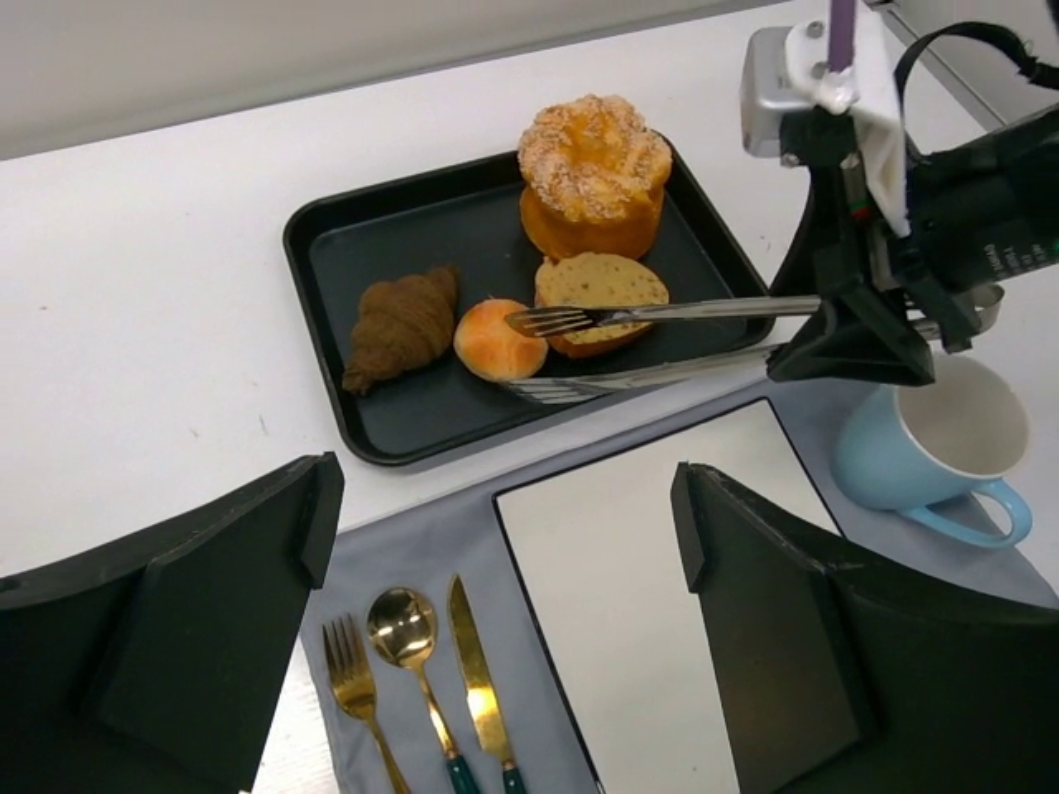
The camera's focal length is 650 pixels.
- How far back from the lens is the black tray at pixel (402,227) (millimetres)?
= 535
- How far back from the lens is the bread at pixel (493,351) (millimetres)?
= 453
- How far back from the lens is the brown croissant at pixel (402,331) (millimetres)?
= 448
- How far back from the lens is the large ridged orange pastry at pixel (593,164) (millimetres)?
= 497
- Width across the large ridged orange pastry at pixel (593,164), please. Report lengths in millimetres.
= 106
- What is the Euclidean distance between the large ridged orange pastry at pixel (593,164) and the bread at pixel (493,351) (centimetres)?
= 17.0
